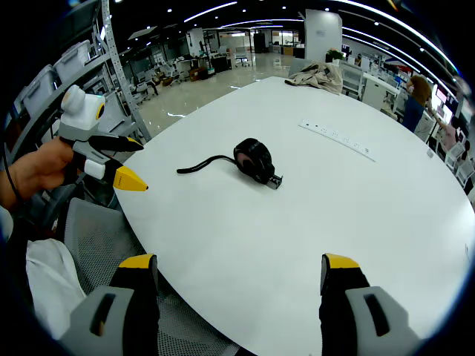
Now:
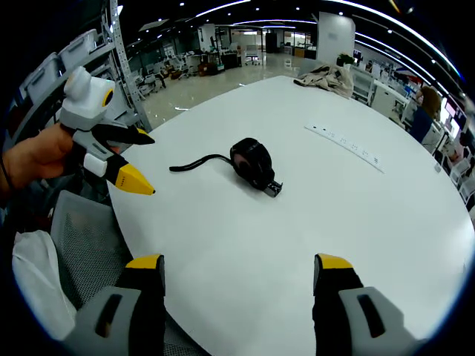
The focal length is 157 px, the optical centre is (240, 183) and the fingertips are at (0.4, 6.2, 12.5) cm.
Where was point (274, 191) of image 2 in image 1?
[276, 184]
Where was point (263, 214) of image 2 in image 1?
[265, 209]
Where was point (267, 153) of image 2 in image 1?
[267, 150]
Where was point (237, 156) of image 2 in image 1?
[240, 155]
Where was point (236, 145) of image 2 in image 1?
[239, 145]
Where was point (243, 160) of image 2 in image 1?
[246, 158]
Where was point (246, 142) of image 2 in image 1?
[248, 141]
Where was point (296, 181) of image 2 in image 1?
[294, 175]
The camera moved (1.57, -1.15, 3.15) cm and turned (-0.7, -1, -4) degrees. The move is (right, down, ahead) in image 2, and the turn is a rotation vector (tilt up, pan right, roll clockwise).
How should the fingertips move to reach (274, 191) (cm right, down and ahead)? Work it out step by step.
In image 1: (276, 184)
Lens distortion: small
Corrected for the turn = (276, 184) rotated by (0.7, 1, 4) degrees = (279, 185)
Parallax in y = 185 - 191 = -6 px, too small to triangulate
Depth by eye ~ 29.3 cm
Right of the camera ~ 6.5 cm
Down from the camera ~ 1.7 cm
Offset = (right, down, depth) - fingertips = (6.5, 1.7, 29.3) - (0.4, 6.2, 12.5) = (6.1, -4.5, 16.8) cm
Would closing now pinch that exact spot? no
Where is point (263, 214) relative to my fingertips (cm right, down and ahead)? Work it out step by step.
In image 1: (265, 209)
Lens distortion: small
Corrected for the turn = (265, 209) rotated by (0.7, 1, 4) degrees = (266, 209)
Parallax in y = 209 - 214 = -5 px, too small to triangulate
Depth by eye ~ 28.1 cm
Right of the camera ~ 4.1 cm
Down from the camera ~ 5.8 cm
Offset = (right, down, depth) - fingertips = (4.1, 5.8, 28.1) - (0.4, 6.2, 12.5) = (3.7, -0.4, 15.6) cm
Would closing now pinch that exact spot? no
